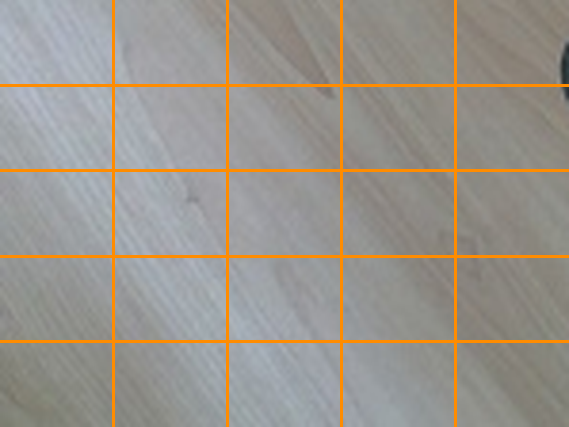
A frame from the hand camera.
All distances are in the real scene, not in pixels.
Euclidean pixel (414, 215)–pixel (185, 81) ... 4 in
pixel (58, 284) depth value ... 10 in
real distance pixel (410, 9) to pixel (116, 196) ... 5 in
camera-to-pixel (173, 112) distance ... 11 in
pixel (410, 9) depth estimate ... 12 in
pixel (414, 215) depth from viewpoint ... 12 in
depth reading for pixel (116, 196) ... 11 in
